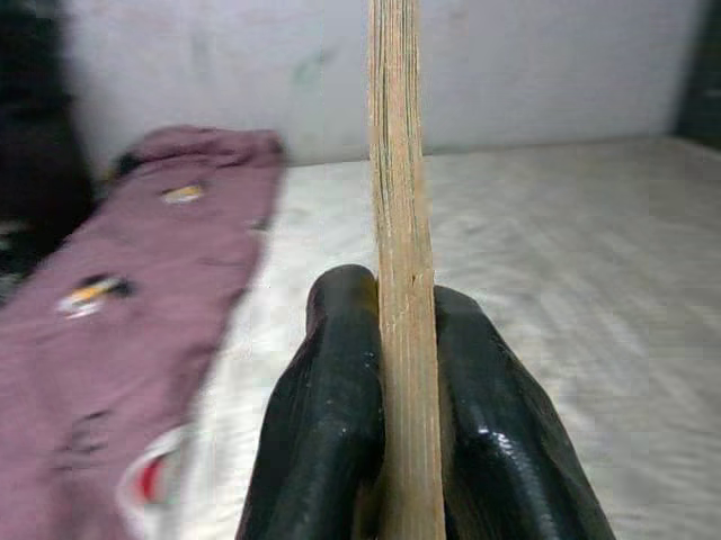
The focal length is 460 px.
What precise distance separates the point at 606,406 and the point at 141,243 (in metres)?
0.89

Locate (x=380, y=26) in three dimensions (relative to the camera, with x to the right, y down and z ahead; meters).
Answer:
(0.004, -0.050, 0.095)

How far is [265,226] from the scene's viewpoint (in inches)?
41.32

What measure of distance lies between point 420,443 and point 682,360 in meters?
0.69

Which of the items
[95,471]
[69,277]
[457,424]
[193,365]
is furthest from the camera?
[69,277]

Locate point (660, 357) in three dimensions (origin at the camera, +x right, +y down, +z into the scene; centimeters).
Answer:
(40.0, 11.9, 61.1)

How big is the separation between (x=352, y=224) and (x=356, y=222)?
12 millimetres

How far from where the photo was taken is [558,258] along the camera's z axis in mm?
853

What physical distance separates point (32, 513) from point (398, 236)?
0.50 m

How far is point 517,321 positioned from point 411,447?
673 millimetres

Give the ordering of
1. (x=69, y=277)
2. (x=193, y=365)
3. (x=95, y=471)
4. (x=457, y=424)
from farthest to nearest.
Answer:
(x=69, y=277) > (x=193, y=365) > (x=95, y=471) > (x=457, y=424)

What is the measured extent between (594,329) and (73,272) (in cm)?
92.6

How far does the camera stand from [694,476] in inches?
18.18

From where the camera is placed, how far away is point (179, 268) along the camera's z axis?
85.6cm

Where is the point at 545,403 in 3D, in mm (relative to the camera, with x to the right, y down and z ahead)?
(26, 19, 65)

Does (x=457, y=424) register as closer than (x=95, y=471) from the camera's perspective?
Yes

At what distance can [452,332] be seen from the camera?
73 mm

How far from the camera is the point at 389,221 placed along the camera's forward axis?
80 millimetres

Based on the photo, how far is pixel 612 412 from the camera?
0.54 m

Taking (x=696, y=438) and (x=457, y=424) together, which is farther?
(x=696, y=438)

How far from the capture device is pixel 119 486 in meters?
0.46

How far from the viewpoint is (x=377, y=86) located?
0.09m

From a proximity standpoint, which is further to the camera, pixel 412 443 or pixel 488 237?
pixel 488 237
